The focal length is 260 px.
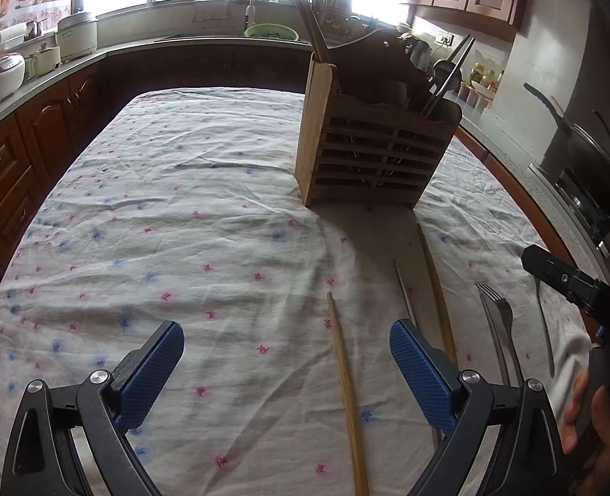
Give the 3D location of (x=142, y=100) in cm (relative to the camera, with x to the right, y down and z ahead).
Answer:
(-32.2, -30.1, 39.9)

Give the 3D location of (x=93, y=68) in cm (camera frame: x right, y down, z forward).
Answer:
(-100.2, -88.8, 74.0)

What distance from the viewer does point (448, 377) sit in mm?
70

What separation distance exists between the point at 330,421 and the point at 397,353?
0.072 m

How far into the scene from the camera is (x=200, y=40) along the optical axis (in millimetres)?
906

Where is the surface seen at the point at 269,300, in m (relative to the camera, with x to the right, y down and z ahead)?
(-0.025, 0.038, 0.186)

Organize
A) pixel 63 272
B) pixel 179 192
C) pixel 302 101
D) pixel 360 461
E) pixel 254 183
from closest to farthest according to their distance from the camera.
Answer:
pixel 360 461
pixel 63 272
pixel 179 192
pixel 254 183
pixel 302 101

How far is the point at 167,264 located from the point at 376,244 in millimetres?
185

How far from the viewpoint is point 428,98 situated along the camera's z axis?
237 millimetres

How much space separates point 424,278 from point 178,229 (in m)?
0.226

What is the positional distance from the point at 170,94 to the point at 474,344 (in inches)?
24.47

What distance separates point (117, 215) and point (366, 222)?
247 mm

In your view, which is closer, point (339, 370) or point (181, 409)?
point (181, 409)

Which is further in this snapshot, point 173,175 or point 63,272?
point 173,175

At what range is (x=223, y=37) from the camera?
95.8 centimetres

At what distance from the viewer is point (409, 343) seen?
9.6 cm

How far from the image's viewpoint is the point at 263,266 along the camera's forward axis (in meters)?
0.204

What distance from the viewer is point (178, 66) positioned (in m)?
0.986

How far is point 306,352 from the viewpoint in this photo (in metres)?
0.166

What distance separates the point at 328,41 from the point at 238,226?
1.674 m

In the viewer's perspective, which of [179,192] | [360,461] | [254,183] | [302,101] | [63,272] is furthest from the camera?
[302,101]

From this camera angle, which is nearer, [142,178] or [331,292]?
[331,292]

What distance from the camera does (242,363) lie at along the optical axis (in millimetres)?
151
